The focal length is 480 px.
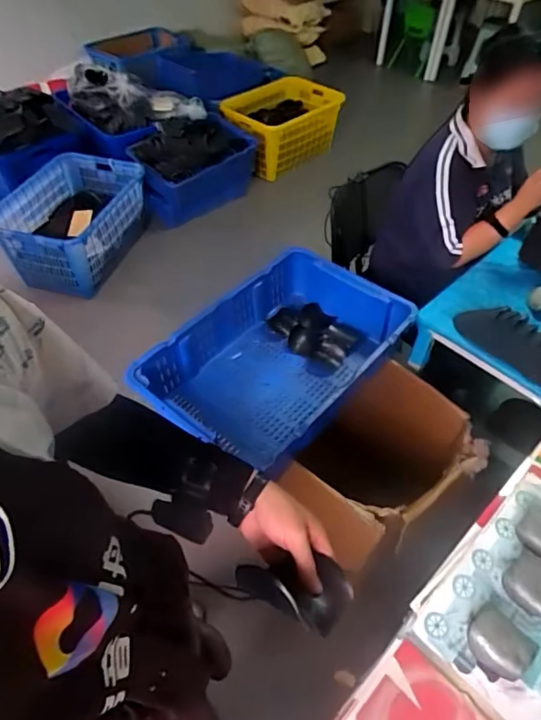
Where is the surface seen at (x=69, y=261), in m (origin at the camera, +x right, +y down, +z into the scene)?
(-1.034, -0.509, 2.475)

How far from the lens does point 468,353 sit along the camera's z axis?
1.255 m

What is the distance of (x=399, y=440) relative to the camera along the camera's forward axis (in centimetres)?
173.7

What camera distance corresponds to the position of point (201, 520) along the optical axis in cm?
55.4

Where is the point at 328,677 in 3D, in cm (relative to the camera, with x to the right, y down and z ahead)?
(17.0, 92.5, 140.4)

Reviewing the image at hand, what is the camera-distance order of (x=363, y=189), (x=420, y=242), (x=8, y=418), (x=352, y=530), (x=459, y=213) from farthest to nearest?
(x=363, y=189)
(x=420, y=242)
(x=459, y=213)
(x=352, y=530)
(x=8, y=418)

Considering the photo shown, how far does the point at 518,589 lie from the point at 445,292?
86.0 cm

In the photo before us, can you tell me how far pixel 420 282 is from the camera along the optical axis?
1.559 meters

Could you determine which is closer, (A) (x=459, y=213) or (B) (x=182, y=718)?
(B) (x=182, y=718)

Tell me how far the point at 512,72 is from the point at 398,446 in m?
1.190

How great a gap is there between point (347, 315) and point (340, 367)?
185 mm

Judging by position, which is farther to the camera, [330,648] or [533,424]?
[533,424]

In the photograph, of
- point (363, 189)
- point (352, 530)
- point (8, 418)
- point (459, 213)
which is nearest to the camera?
point (8, 418)

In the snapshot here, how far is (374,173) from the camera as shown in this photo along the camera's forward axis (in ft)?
5.559

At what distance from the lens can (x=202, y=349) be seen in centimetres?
141.2

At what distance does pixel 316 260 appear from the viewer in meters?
1.430

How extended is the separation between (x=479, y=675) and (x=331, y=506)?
451mm

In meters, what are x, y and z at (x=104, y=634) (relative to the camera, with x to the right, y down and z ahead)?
(-0.131, 0.217, 0.381)

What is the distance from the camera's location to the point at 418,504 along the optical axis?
1091mm

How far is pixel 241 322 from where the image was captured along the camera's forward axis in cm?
144.7

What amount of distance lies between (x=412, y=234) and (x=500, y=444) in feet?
2.751

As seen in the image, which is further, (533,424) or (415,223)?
(533,424)

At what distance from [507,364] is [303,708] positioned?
3.610 ft
